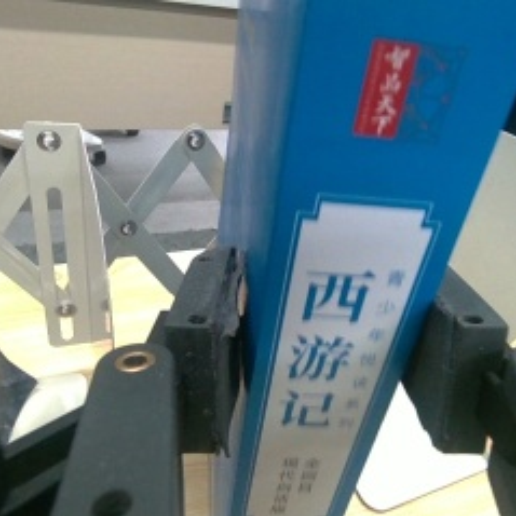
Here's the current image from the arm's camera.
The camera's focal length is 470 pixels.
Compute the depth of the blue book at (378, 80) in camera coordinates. Approx. 5.9 centimetres
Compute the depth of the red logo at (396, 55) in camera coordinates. Approx. 5.7 centimetres
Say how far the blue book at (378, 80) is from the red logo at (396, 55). Approx. 0.4 centimetres
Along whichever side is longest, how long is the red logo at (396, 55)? Approx. 1.2 centimetres
